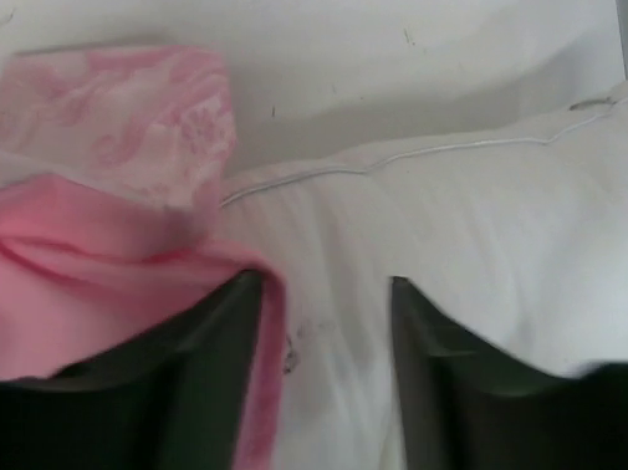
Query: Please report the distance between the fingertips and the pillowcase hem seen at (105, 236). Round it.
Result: 0.07 meters
